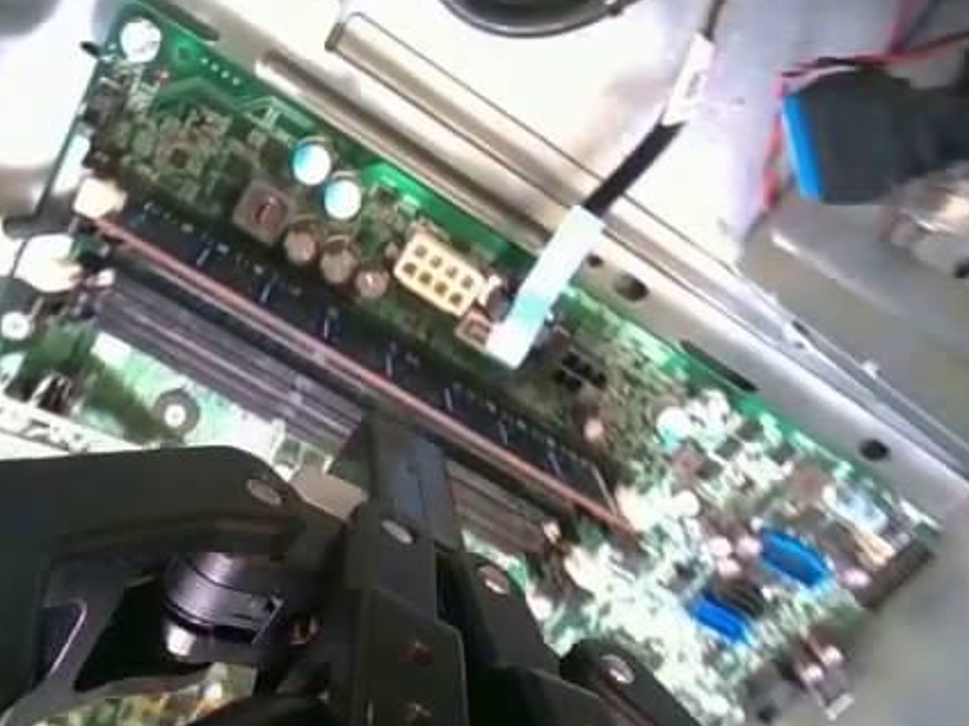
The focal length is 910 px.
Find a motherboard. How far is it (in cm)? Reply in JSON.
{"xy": [273, 286], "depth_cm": 19.6}
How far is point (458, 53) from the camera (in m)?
0.202
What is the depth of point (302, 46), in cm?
19.5
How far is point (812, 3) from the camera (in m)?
0.195
